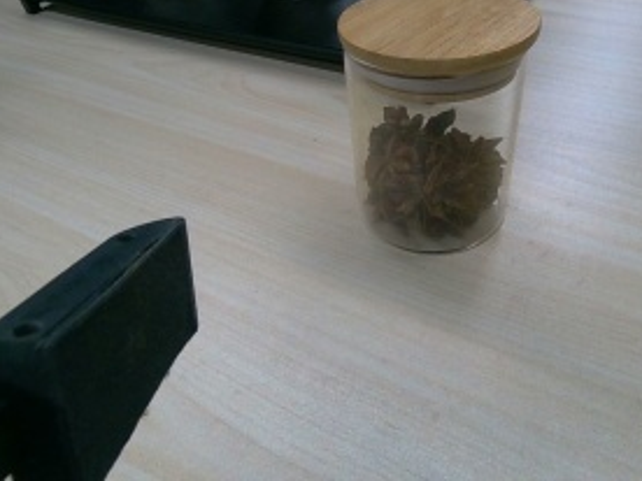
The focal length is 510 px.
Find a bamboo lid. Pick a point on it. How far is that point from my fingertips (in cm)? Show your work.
Where the fingertips would meet: pixel (418, 232), depth ≈ 11.2 cm
Bamboo lid: pixel (443, 29), depth ≈ 16.2 cm
Ahead = object depth - fingertip depth = 16.2 - 11.2 = 5.0 cm
Right of the fingertips ≈ 1.2 cm
Down from the fingertips ≈ -6.2 cm
Straight-line distance = √(ahead² + right² + down²) = √(5.0² + 1.2² + (-6.2)²) = 8.1 cm
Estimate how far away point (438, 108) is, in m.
0.160
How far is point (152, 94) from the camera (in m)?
0.319
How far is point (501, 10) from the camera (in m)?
0.171
